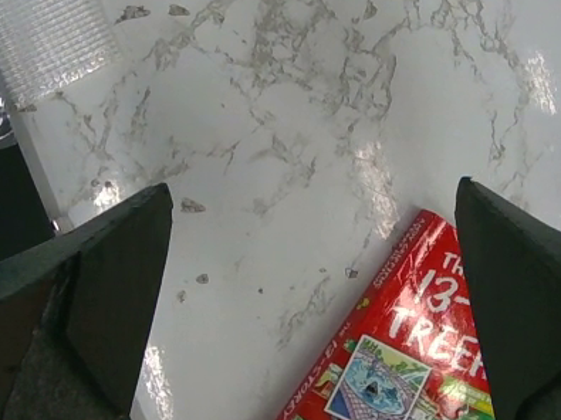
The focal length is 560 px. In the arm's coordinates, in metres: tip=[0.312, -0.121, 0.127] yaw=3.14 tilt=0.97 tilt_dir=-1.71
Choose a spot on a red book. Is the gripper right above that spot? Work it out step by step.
Red book: at (392, 395)
Where the gripper would land: (268, 186)
Offset right in the picture ~ 0.056 m
Offset up in the picture ~ -0.096 m
Picture right, in the arm's axes = (cos(yaw), sin(yaw)) = (cos(3.14), sin(3.14)) = (-1.000, 0.002)
Picture up, in the arm's axes = (-sin(yaw), cos(yaw)) = (-0.002, -1.000)
Move = offset right * picture right + offset up * picture up = 0.056 * (-1.000, 0.002) + (-0.096) * (-0.002, -1.000) = (-0.056, 0.096) m
Goal = tip + move = (0.312, -0.121) + (-0.056, 0.096) = (0.256, -0.025) m
Distance to move = sqrt((-0.056)**2 + 0.096**2) = 0.111 m
Lined up (within 0.02 m)? 0.111 >= 0.02, so no
